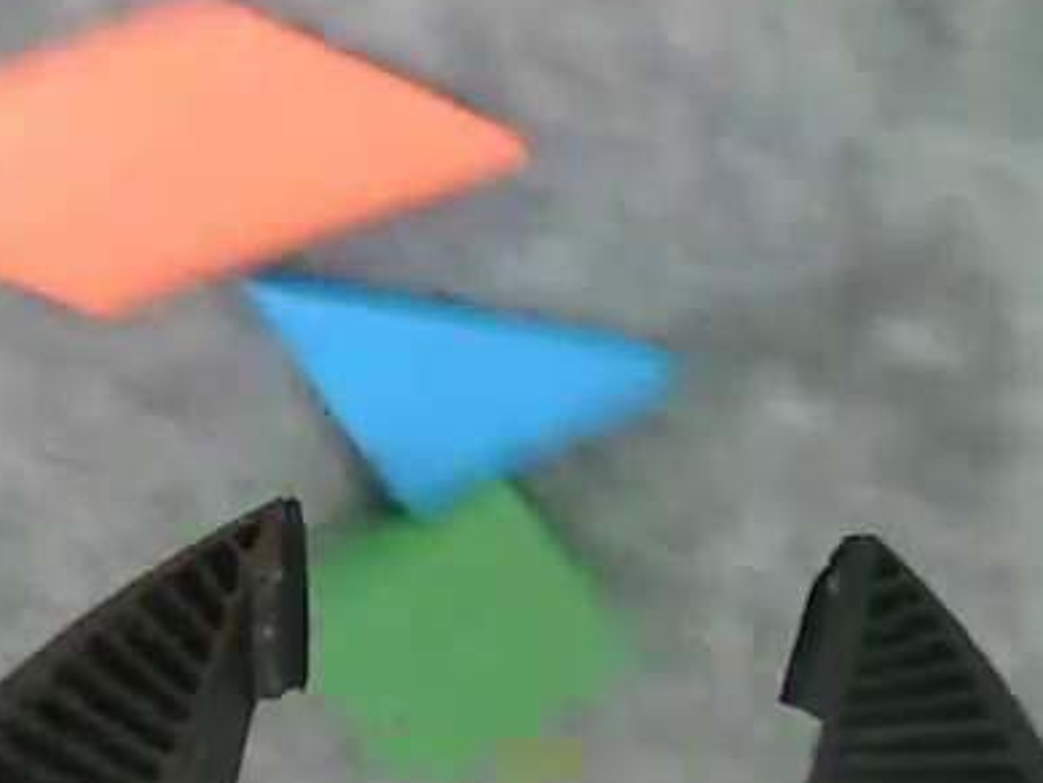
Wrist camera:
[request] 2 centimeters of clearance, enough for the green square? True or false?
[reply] False
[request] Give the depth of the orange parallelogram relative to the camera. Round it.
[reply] About 13 centimeters from the camera.
